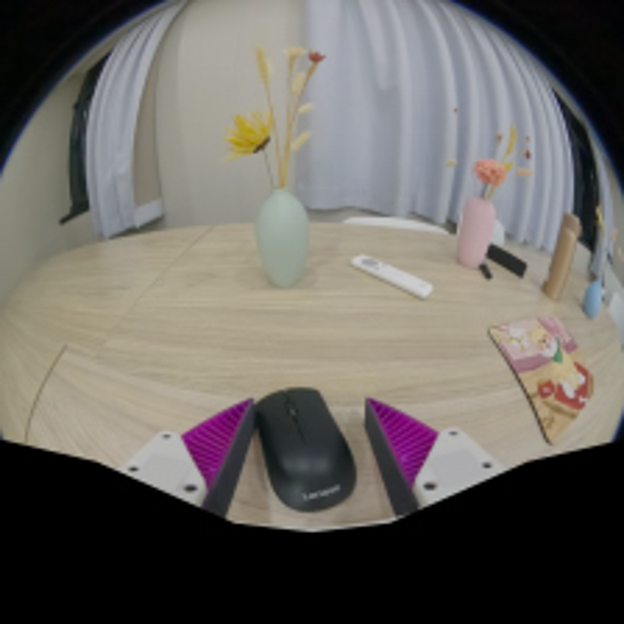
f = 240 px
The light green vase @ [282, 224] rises 129 mm from the table.
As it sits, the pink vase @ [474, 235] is 138 mm tall.
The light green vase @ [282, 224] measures 64 mm across.
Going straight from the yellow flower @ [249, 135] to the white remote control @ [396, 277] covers 289 mm.
